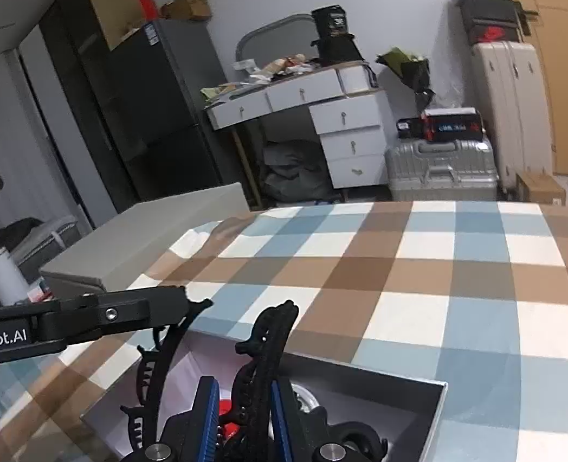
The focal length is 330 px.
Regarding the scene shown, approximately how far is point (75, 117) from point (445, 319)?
3.055m

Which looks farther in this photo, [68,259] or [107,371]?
[68,259]

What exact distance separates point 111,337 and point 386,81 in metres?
1.864

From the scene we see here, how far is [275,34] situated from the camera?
1.840 metres

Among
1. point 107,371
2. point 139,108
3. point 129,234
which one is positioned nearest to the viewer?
point 107,371

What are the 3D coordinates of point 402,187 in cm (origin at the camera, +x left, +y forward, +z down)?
(-49.6, 134.5, -19.6)

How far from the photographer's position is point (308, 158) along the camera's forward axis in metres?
1.955

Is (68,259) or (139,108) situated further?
(139,108)

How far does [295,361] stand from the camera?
0.165 meters

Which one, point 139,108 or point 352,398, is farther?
point 139,108

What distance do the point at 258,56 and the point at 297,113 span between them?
1.503 ft

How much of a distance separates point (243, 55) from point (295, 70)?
57.5 cm

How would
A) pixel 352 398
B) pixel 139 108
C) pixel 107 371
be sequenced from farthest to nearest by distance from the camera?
pixel 139 108, pixel 107 371, pixel 352 398

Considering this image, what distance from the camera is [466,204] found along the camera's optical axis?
421 millimetres

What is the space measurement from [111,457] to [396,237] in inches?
14.57

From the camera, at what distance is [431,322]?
0.241 metres

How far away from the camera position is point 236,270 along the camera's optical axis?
1.374 ft

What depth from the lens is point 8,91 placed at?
2.245m

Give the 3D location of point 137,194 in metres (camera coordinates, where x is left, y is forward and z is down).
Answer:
(1.172, 2.536, -0.331)

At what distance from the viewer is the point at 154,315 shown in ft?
0.447

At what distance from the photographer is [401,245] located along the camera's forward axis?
0.365m

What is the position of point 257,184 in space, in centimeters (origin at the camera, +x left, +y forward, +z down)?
(16.7, 213.8, -30.0)

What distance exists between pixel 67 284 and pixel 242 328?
1.466ft
